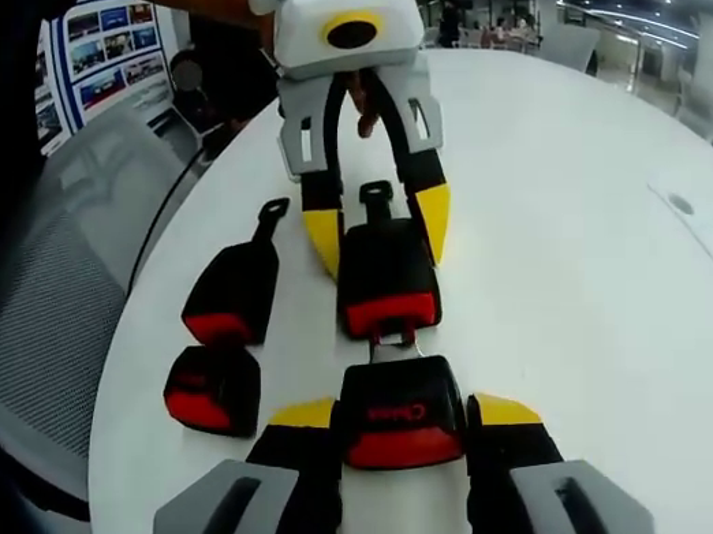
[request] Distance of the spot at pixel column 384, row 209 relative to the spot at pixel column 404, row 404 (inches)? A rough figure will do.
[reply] Roughly 6 inches
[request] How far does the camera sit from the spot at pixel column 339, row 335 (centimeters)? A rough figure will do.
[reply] Roughly 16 centimeters
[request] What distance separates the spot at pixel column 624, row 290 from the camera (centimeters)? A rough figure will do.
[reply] Roughly 13 centimeters
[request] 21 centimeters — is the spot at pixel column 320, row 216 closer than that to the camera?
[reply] Yes
